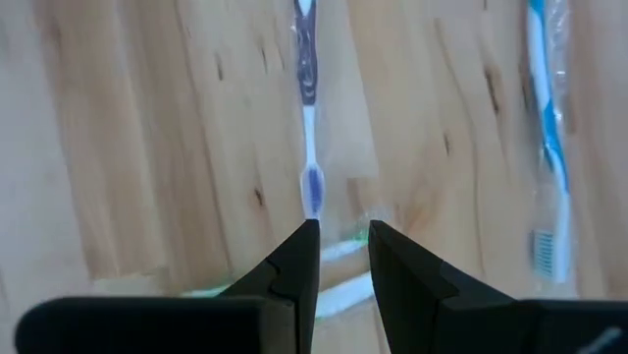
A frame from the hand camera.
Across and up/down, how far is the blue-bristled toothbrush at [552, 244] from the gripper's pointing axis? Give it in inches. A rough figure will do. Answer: 5 right, 2 down
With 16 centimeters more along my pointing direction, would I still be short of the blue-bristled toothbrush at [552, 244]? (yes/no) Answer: no
